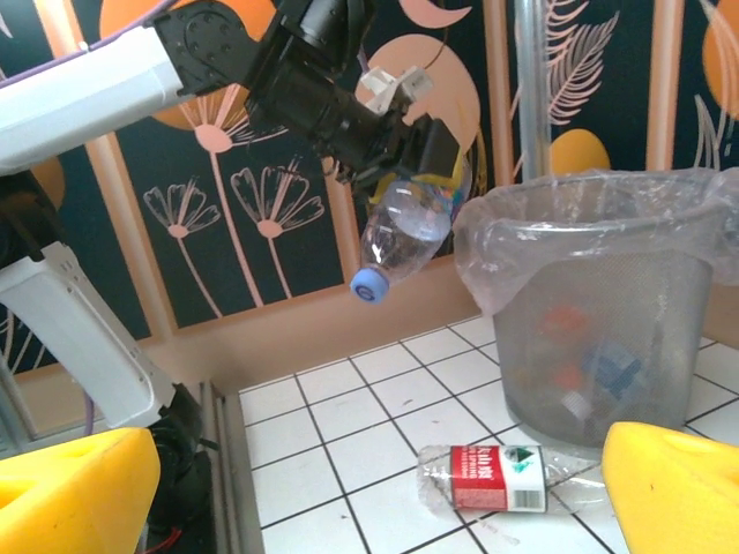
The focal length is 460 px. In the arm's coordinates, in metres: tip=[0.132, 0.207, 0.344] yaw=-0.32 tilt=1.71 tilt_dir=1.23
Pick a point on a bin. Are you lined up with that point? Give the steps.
Bin: at (602, 259)
Where the gripper would land if it went straight down: below the picture
Offset right in the picture ≈ 0.194 m
Offset up in the picture ≈ 0.309 m
Picture right, in the arm's axes = (cos(yaw), sin(yaw)) = (cos(-0.32), sin(-0.32)) = (0.949, -0.315)
Picture up, in the arm's axes = (-sin(yaw), cos(yaw)) = (0.315, 0.949)
Move = offset right × picture right + offset up × picture up = 0.194 × (0.949, -0.315) + 0.309 × (0.315, 0.949) = (0.281, 0.232) m
Target = tip + move = (0.132, 0.207) + (0.281, 0.232) = (0.413, 0.439) m
Distance to move = √(0.281² + 0.232²) = 0.364 m
Lined up (within 0.02 m)? 0.364 ≥ 0.02, so no
